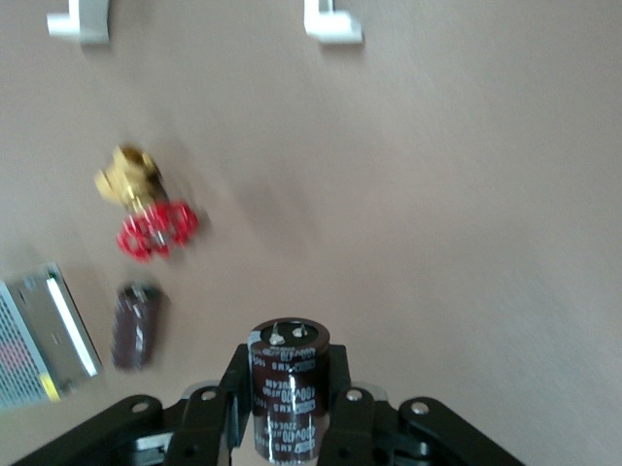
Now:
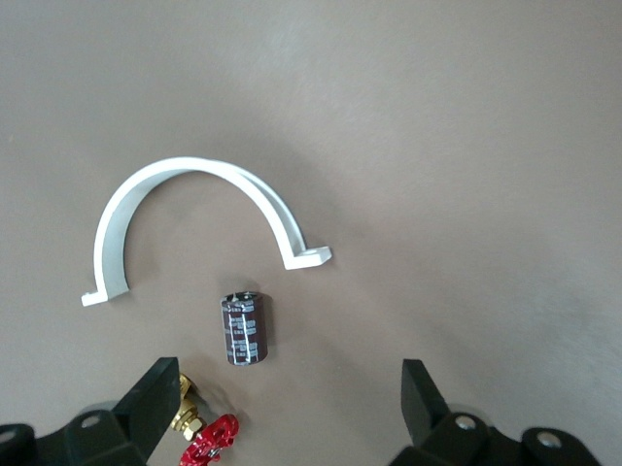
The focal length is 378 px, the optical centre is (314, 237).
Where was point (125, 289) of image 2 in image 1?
[104, 37]
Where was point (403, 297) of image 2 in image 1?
[430, 117]
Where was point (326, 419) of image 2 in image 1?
[295, 244]
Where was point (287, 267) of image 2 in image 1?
[307, 30]
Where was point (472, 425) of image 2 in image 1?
on the gripper
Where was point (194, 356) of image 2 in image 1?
[168, 140]
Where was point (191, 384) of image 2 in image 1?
[156, 171]
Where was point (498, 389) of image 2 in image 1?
[498, 252]
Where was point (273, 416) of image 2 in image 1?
[238, 228]
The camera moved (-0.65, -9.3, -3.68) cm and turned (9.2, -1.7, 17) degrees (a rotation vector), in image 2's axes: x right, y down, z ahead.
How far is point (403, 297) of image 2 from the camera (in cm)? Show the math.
In image 1: (430, 117)
Lens distortion: small
With the camera's turn undone = (430, 117) rotated by (-9.2, 1.7, -17) degrees = (407, 151)
Parallax in y = 151 - 297 = -146 px
Pixels from centre = 151 - 237 = -86 px
Depth = (focal length * move down - pixels from centre * move ahead) / parallax = (378 * (-9.3) - (-86) * (-3.68)) / (-146) = (-3515.4 - 316.48) / (-146) = -3831.88 / (-146) = 26.2 cm
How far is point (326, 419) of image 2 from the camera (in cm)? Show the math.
In image 1: (295, 244)
Lens distortion: small
With the camera's turn undone = (295, 244) rotated by (-9.2, 1.7, -17) degrees = (318, 308)
Parallax in y = 308 - 419 = -111 px
Pixels from centre = 308 - 237 = 71 px
Depth = (focal length * move down - pixels from centre * move ahead) / parallax = (378 * (-9.3) - 71 * (-3.68)) / (-111) = (-3515.4 - (-261.28)) / (-111) = -3254.12 / (-111) = 29.3 cm
